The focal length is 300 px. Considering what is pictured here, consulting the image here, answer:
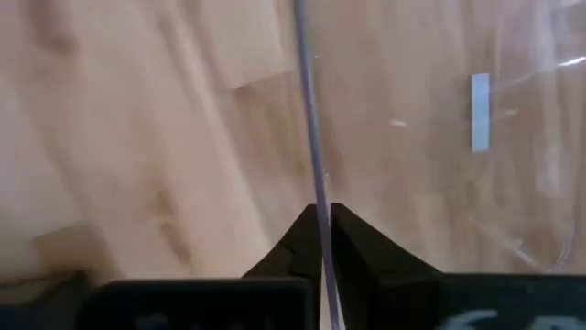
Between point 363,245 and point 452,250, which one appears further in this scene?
point 452,250

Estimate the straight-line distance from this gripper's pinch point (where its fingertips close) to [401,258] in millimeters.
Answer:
45

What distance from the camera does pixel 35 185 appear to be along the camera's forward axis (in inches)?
6.34

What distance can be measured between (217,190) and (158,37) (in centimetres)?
8.3

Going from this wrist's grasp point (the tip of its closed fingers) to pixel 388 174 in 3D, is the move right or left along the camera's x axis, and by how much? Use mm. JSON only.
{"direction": "right", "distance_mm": 40}

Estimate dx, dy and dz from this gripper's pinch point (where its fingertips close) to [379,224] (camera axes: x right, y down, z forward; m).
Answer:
(0.037, 0.016, 0.063)

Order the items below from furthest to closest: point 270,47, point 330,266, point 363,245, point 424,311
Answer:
1. point 270,47
2. point 330,266
3. point 363,245
4. point 424,311

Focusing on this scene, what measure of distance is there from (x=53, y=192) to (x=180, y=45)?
108 mm

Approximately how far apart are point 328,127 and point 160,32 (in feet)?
0.318

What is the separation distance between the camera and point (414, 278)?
0.186 ft

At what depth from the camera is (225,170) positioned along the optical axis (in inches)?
6.39

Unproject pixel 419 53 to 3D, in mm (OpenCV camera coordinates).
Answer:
(63, -57, 152)

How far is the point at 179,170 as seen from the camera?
16.1 cm

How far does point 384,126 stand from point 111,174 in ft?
0.495

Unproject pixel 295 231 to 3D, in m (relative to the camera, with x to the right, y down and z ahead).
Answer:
(-0.001, 0.018, 0.080)

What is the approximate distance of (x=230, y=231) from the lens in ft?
0.557

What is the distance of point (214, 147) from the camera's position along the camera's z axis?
0.159 meters

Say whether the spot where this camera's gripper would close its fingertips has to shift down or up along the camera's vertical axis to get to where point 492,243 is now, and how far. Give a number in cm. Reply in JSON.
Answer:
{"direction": "down", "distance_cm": 2.9}

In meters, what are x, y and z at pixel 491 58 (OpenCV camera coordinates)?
(0.101, -0.056, 0.153)

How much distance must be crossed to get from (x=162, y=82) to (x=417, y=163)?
14.3 centimetres

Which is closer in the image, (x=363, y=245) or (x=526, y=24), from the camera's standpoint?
(x=363, y=245)

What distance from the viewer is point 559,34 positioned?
0.498 ft

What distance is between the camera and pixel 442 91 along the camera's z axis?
0.156 meters

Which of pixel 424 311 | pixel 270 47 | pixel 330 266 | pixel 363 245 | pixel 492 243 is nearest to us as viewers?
pixel 424 311

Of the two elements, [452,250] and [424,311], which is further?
[452,250]

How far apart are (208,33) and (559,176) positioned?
0.210m

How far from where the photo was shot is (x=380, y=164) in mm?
164
